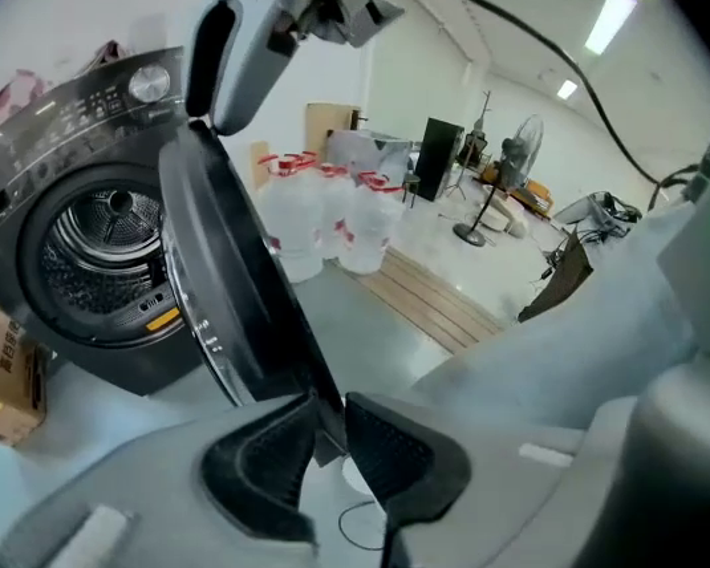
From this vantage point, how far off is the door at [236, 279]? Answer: 9.5cm
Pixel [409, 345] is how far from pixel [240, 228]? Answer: 85.2cm
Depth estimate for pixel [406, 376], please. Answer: 73.6cm
